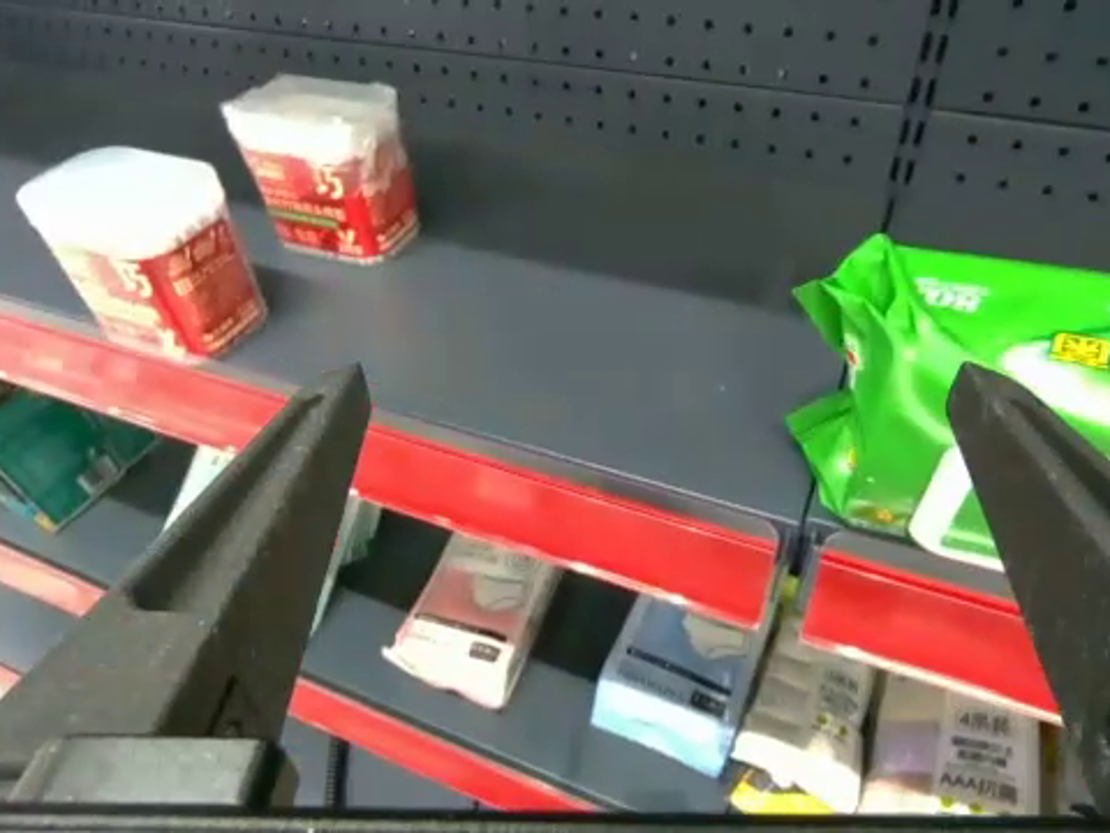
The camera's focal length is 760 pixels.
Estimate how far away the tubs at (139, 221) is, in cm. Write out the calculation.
Actual size ≈ 11.2 cm
Opposite edges: (92, 151), (224, 347)
Size in pixels = √((224 - 92)² + (347 - 151)²) = 236 px
Distance from the camera = focal length × actual size / size in pixels = 760 × 11.2 / 236 = 36.1 cm
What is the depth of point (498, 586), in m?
0.725
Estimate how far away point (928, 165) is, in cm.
46.4
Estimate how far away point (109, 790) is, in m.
0.060
